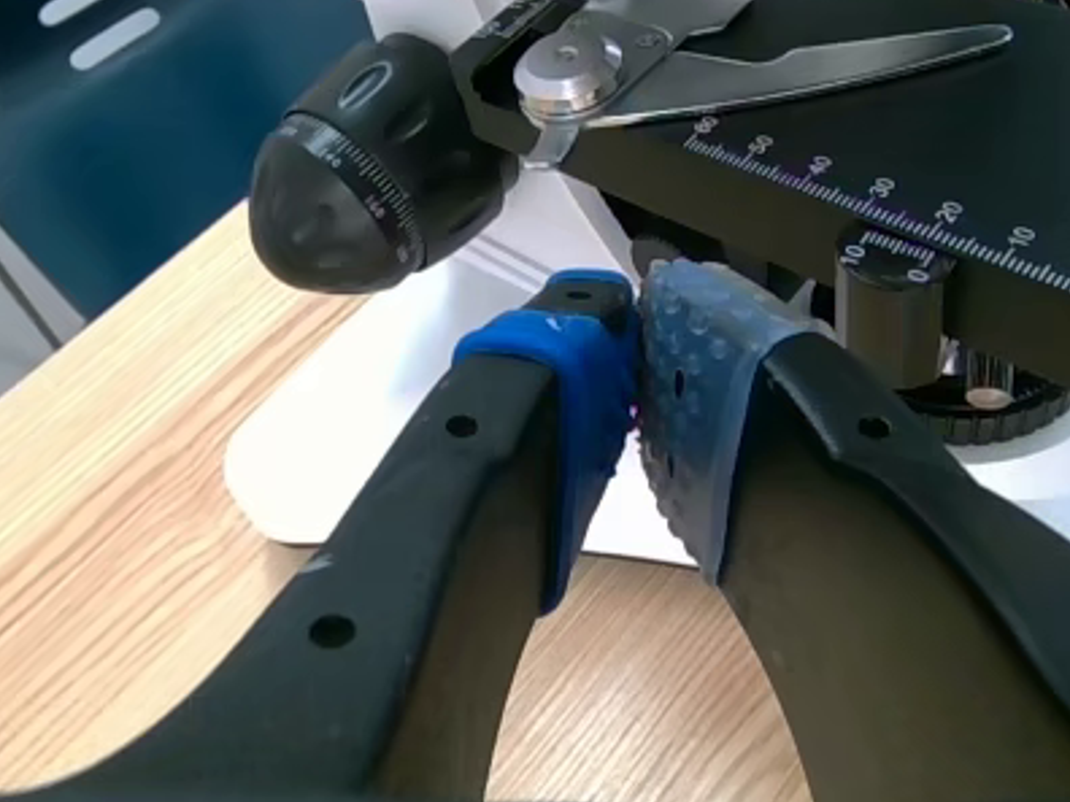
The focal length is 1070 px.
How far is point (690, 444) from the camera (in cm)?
12.1
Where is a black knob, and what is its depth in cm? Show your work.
Pixel: (376, 182)
Edges: (308, 89), (424, 265)
Apparent size = √((424 − 308)² + (265 − 89)²) = 211 px
Physical size ≈ 4.8 cm
Depth = focal length × physical size ÷ apparent size = 1070 × 4.8 ÷ 211 = 24.3 cm
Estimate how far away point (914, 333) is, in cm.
14.1
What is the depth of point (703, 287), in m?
0.121
